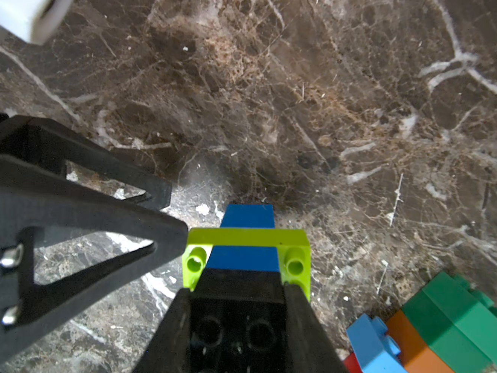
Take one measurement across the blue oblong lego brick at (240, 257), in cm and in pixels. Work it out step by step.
Actual size ≈ 3.1 cm
Edges: (209, 256), (278, 259)
Size in the image = √((278 - 209)² + (259 - 256)²) = 69 px
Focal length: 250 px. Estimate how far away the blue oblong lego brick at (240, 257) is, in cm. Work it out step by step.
Distance from the camera = focal length · actual size / size in the image = 250 · 3.1 / 69 = 11.2 cm
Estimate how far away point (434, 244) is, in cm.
17.5
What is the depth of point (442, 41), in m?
0.159
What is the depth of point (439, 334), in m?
0.151
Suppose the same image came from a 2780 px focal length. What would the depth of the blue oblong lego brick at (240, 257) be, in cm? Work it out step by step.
Distance from the camera = focal length · actual size / size in the image = 2780 · 3.1 / 69 = 124.9 cm
